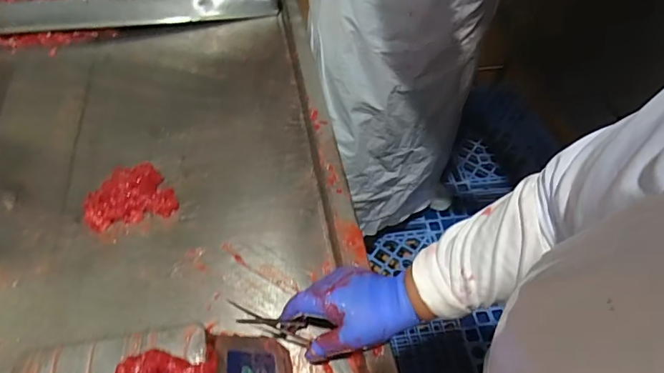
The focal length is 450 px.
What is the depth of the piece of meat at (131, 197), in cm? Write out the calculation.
Opposite edges: (83, 210), (173, 189)
Actual size ≈ 14.4 cm
Size in pixels = √((173 - 83)² + (210 - 189)²) = 92 px
Distance = focal length · actual size / size in pixels = 450 · 14.4 / 92 = 70.4 cm
